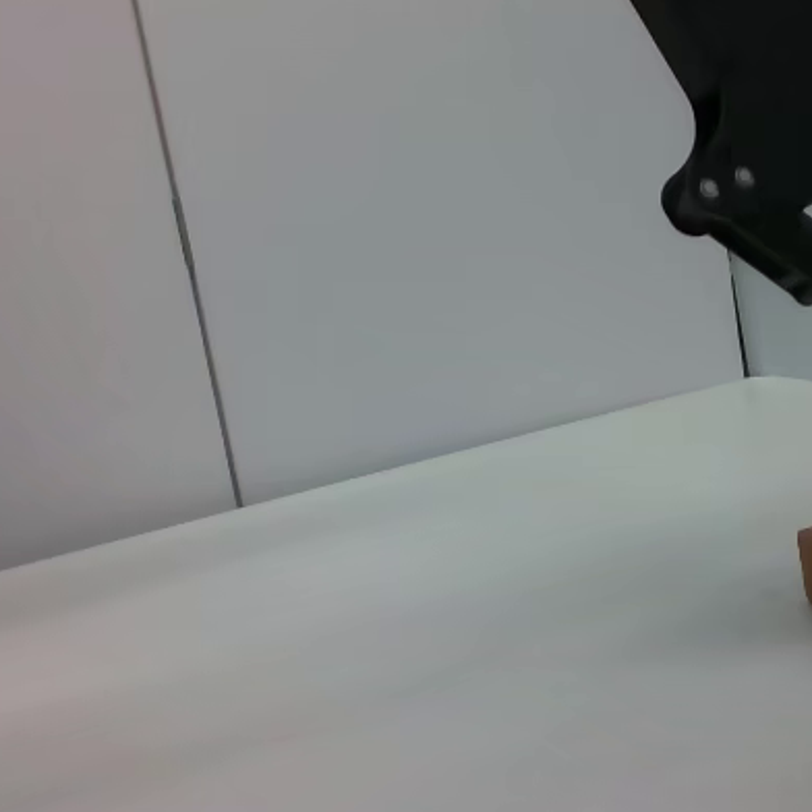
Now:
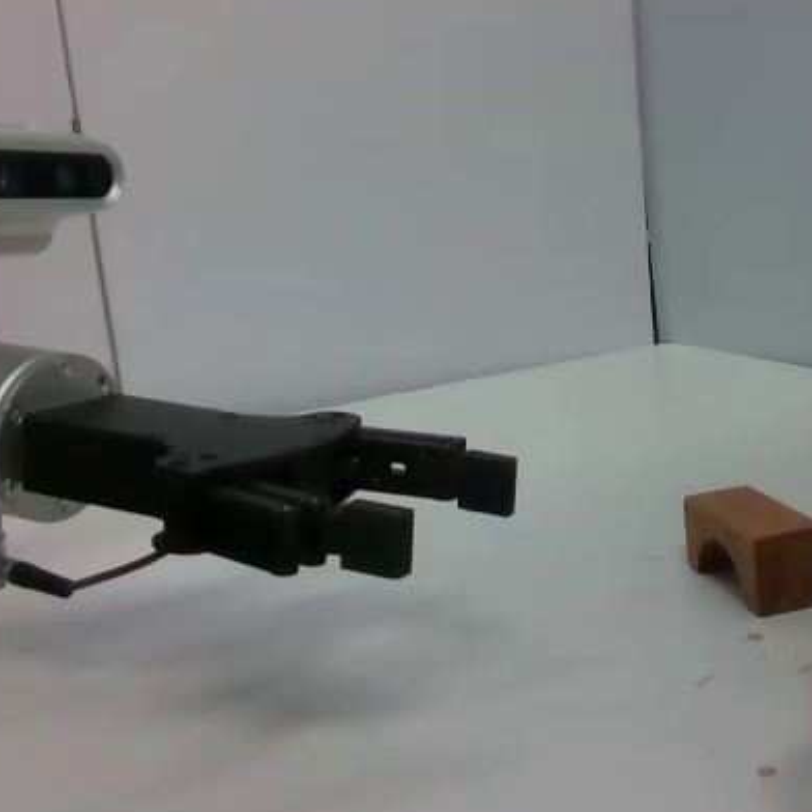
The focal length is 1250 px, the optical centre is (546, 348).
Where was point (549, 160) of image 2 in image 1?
[629, 204]
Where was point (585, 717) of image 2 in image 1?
[721, 756]
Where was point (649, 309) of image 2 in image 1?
[736, 343]
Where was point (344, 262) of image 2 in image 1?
[436, 317]
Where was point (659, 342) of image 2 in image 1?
[750, 375]
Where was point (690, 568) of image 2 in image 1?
[809, 602]
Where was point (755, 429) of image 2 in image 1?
out of view
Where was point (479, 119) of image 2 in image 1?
[558, 169]
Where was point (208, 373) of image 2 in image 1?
[312, 434]
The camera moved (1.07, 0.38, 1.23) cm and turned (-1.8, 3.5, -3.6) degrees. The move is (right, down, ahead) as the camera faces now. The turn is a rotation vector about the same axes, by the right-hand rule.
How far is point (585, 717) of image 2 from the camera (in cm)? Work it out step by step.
Same point in image 1: (721, 756)
Lens distortion: small
Without the rotation = (721, 756) rotated by (1.8, -3.5, 3.6) degrees = (618, 718)
Parallax in x = 618 − 585 = 33 px
Pixels from centre = 618 − 546 = 72 px
Depth = (focal length × move right − pixels from centre × move ahead) / parallax = (1250 × 1.07 − 72 × 1.23) / 33 = (1337.5 − 88.56) / 33 = 1248.94 / 33 = 37.8 cm
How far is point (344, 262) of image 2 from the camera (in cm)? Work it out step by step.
Same point in image 1: (436, 317)
Lens distortion: small
Without the rotation = (436, 317) rotated by (1.8, -3.5, 3.6) degrees = (362, 268)
Parallax in x = 362 − 344 = 18 px
Pixels from centre = 362 − 546 = -184 px
Depth = (focal length × move right − pixels from centre × move ahead) / parallax = (1250 × 1.07 − (-184) × 1.23) / 18 = (1337.5 − (-226.32)) / 18 = 1563.82 / 18 = 86.9 cm
